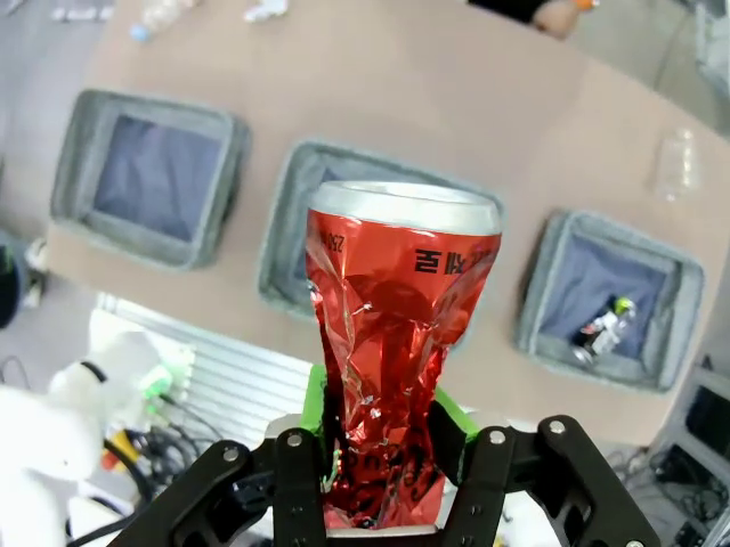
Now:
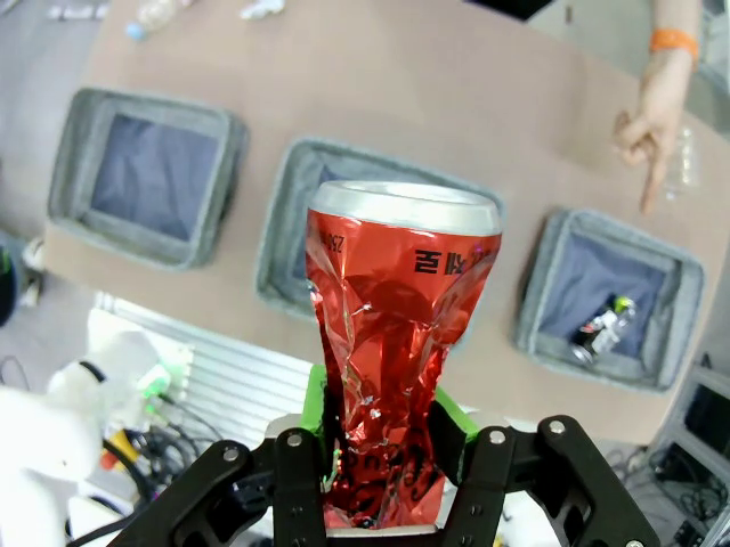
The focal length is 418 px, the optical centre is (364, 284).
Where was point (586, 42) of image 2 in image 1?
[588, 45]
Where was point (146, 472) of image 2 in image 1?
[147, 472]
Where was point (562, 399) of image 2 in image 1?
[563, 400]
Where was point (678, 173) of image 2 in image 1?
[678, 175]
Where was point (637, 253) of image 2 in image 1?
[637, 255]
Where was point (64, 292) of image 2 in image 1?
[66, 292]
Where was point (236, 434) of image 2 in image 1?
[236, 434]
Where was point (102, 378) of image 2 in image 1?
[103, 379]
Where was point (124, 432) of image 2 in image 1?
[125, 432]
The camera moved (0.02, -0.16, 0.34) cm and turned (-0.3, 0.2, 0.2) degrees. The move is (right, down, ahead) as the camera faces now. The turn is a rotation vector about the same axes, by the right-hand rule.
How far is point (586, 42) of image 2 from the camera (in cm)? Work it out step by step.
Same point in image 1: (588, 45)
Lens distortion: too large to triangulate
Depth by eye ≈ 132.6 cm
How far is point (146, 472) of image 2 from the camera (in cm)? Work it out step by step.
Same point in image 1: (147, 472)
Lens distortion: too large to triangulate
Depth by eye ≈ 78.7 cm
